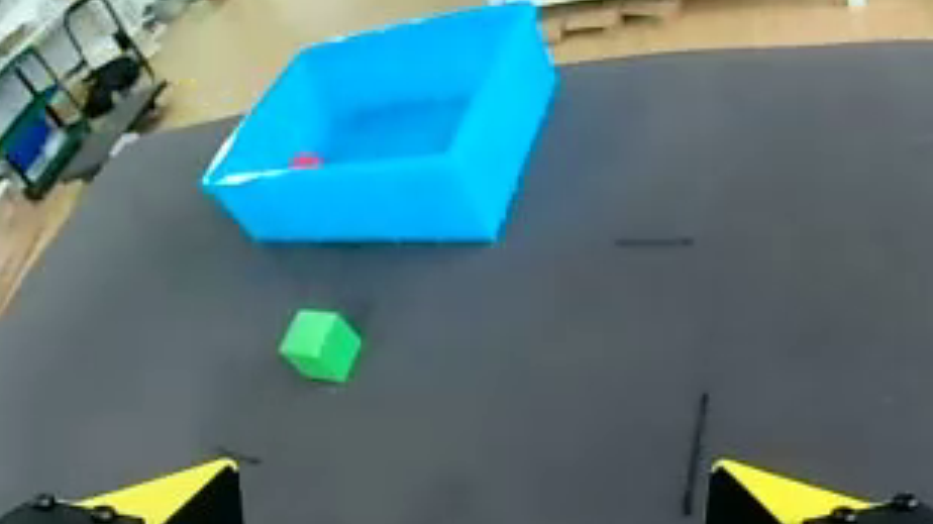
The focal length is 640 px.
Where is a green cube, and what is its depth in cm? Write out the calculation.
Location: (319, 346)
Edge pixels: (286, 324), (354, 365)
Apparent size = sqrt((354 - 286)^2 + (365 - 324)^2) = 79 px
True size: about 4.7 cm
Distance = focal length * true size / apparent size = 640 * 4.7 / 79 = 38.1 cm
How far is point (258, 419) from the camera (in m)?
0.37
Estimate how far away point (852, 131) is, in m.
0.34
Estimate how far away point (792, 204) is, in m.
0.33
